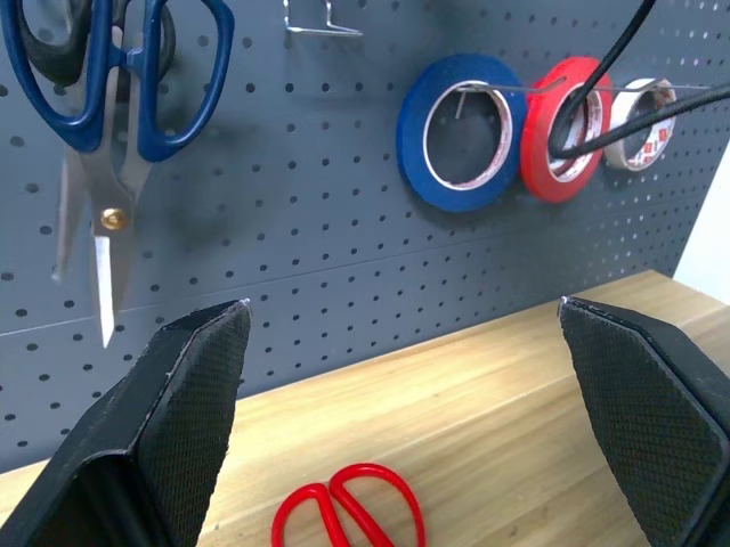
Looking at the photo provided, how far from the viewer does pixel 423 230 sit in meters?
0.39

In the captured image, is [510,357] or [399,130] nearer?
[399,130]

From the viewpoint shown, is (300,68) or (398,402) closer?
(300,68)

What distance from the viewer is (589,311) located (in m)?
0.09

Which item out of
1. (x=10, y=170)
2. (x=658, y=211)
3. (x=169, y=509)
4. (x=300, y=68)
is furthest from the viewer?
(x=658, y=211)

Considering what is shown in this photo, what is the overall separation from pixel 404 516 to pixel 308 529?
0.200ft

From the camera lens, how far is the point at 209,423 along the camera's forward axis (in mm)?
77

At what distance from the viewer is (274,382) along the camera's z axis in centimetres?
38.9

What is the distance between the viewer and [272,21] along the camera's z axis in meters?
0.26

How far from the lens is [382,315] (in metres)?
0.42

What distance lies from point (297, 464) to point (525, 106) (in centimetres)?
32.5

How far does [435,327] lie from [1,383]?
351 mm

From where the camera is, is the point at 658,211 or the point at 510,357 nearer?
the point at 510,357

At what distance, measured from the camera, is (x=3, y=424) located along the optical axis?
0.982 ft

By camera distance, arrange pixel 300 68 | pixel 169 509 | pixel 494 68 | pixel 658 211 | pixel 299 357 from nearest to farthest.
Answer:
pixel 169 509 < pixel 300 68 < pixel 494 68 < pixel 299 357 < pixel 658 211

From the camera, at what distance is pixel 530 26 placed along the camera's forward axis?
1.139ft

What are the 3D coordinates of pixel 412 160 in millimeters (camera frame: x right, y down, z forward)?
(35, -84, 329)

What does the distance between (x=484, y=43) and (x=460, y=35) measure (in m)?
0.02

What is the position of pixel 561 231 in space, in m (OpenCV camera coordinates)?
(0.213, -0.047, 0.481)

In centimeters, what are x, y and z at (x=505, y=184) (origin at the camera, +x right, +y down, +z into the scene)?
(12.2, -7.8, 38.5)

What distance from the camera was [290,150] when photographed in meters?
0.30

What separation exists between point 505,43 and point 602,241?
0.29 meters

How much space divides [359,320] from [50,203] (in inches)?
9.71
